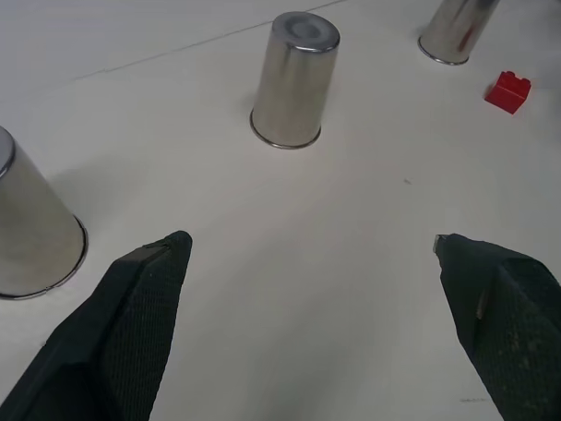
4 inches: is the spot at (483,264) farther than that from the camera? no
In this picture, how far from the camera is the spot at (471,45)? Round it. 15 inches
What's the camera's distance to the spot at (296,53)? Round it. 9 inches
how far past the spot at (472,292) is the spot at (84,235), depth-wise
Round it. 5 inches
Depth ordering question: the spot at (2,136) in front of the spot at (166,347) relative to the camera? no
